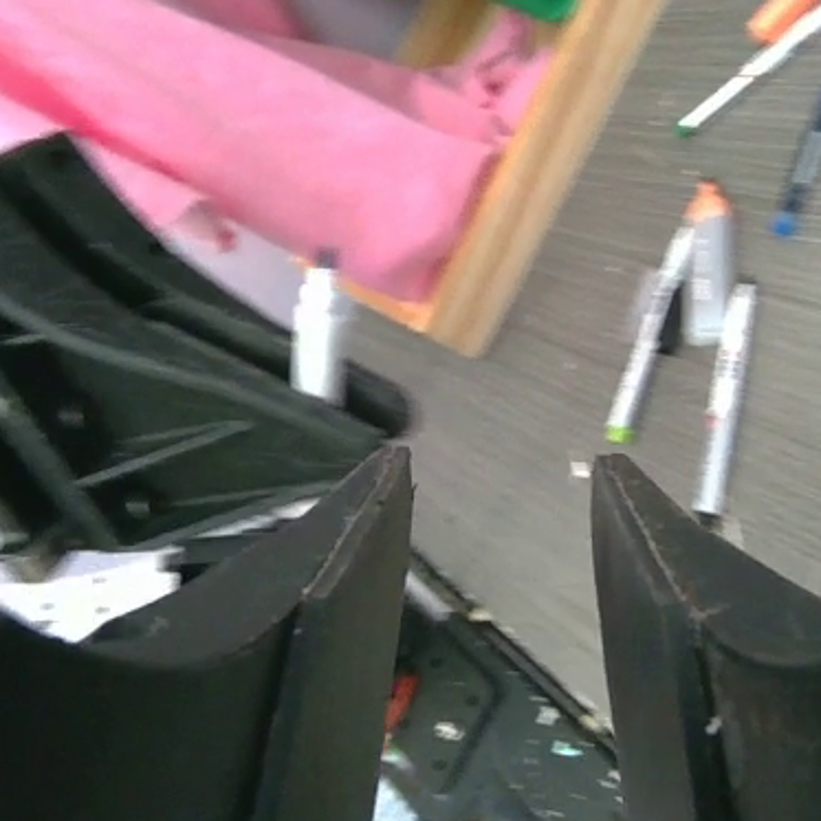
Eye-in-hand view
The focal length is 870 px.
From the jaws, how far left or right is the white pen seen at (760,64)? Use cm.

14.4 to the right

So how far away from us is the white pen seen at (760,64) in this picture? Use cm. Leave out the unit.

49.2

